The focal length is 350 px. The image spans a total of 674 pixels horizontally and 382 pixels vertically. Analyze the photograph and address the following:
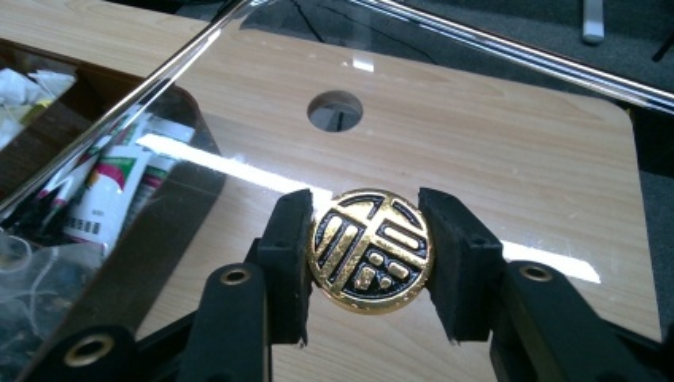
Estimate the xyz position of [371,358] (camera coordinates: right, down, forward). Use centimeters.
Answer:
(2.1, 10.2, 21.0)

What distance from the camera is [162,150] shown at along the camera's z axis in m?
0.230

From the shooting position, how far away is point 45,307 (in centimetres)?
17.9

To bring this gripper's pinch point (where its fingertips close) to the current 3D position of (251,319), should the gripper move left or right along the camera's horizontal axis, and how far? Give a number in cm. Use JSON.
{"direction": "left", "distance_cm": 2.2}

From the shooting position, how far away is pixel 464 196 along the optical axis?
26.5cm

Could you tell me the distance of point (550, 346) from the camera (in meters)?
0.049

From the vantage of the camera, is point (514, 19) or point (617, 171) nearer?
point (617, 171)

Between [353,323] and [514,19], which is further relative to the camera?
[514,19]

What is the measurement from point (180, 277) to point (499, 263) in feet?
0.731

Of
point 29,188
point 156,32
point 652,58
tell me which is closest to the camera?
point 29,188

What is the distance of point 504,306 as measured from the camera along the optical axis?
6.7cm

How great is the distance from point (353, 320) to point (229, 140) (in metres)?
0.179

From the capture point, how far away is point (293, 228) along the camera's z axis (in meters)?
0.078

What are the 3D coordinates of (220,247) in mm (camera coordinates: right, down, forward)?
(-83, 41, 248)

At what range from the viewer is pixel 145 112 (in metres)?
0.253

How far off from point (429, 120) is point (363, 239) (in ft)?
0.807

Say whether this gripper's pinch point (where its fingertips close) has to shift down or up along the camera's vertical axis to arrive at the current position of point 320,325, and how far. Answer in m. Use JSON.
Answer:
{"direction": "down", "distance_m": 0.079}

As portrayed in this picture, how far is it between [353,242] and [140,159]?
0.193 metres

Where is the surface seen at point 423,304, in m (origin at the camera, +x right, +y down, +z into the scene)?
(0.057, 0.074, 0.225)

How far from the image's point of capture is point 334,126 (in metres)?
0.303

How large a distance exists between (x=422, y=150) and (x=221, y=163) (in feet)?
0.534

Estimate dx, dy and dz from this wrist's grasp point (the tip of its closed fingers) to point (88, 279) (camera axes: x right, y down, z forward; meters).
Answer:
(-0.142, 0.041, 0.072)

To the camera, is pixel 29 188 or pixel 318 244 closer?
pixel 318 244

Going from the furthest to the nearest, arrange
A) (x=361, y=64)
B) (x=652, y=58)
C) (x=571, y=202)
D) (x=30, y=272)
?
(x=652, y=58) → (x=361, y=64) → (x=571, y=202) → (x=30, y=272)

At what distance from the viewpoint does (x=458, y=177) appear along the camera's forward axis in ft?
0.895

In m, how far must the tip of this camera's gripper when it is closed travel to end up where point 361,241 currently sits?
0.032

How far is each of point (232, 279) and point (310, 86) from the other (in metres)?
0.283
